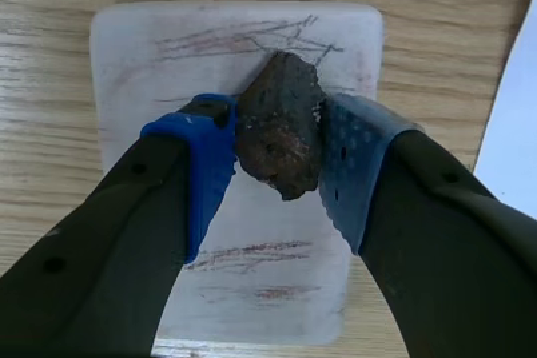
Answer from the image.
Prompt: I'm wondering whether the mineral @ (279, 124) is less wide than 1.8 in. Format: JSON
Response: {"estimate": true}

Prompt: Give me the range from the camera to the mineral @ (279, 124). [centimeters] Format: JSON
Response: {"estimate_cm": 12.4}

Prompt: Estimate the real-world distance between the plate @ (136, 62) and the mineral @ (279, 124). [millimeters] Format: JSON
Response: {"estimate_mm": 36}

